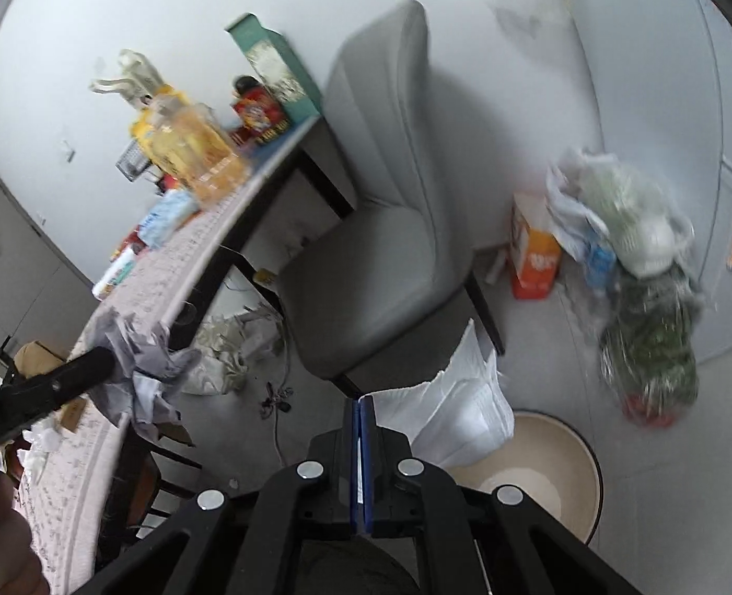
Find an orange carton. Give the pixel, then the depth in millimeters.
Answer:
(534, 258), 808 millimeters

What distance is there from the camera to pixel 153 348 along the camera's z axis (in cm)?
14.2

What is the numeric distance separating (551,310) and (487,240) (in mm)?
323

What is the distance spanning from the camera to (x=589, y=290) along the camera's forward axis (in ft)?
2.161

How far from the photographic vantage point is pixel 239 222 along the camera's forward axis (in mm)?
370

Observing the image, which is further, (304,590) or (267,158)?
(267,158)

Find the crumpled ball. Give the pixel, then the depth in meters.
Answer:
[140, 367], 0.136 meters

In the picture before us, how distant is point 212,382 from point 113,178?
1039mm

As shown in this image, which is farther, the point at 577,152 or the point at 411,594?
the point at 577,152

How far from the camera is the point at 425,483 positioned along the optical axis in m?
0.069

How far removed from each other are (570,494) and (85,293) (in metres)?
2.469

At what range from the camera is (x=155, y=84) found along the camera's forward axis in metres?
0.680

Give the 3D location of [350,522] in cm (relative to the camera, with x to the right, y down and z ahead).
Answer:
(-0.3, 5.1, 6.1)

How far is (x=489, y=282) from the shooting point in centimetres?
105.3

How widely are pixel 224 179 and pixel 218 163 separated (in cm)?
2.9

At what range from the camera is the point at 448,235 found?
52.4 cm

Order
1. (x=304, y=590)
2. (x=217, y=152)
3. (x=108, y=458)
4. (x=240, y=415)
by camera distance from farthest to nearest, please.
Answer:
(x=240, y=415), (x=217, y=152), (x=304, y=590), (x=108, y=458)

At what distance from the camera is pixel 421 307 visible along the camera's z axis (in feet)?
1.893

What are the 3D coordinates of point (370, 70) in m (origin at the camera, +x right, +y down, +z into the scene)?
(0.015, -0.494, 0.569)
